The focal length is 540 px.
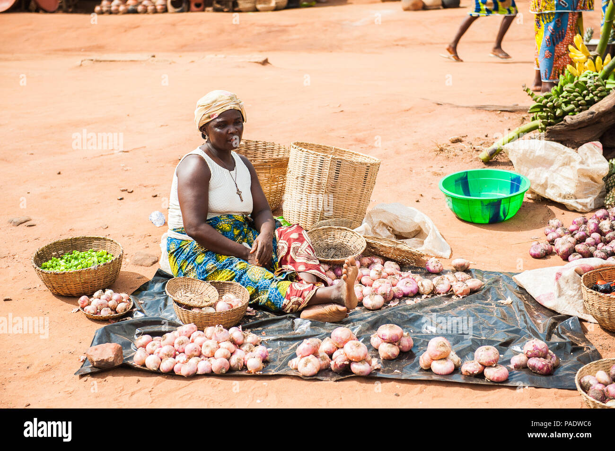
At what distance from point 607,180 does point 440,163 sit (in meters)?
1.69

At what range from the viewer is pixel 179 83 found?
31.7 ft

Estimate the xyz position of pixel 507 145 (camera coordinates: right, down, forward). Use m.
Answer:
(1.84, -0.74, 4.96)

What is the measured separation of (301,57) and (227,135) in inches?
416

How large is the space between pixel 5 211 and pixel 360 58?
9842 millimetres

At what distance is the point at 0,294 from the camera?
353 centimetres

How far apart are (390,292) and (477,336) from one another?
24.1 inches

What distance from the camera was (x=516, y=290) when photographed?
11.2 ft

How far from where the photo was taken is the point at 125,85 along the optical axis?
31.9 feet

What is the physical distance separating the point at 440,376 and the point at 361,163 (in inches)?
73.7

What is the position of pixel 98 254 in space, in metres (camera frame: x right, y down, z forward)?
(-1.41, 0.20, 3.64)

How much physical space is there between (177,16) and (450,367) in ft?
53.0

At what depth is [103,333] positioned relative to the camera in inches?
118

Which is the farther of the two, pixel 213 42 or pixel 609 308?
pixel 213 42

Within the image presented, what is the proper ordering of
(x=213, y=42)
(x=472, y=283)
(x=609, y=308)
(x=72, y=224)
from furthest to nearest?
(x=213, y=42)
(x=72, y=224)
(x=472, y=283)
(x=609, y=308)

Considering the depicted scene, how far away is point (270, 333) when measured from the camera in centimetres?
308

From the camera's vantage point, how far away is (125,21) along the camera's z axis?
1609 centimetres

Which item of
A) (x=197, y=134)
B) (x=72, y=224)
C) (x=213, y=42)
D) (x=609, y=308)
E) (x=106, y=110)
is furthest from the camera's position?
(x=213, y=42)

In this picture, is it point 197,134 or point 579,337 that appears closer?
point 579,337

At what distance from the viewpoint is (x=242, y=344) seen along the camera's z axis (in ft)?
9.59

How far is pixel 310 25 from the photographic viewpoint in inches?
614

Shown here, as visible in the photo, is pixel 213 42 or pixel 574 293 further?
pixel 213 42

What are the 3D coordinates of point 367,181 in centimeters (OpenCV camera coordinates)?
(47, -34, 417)
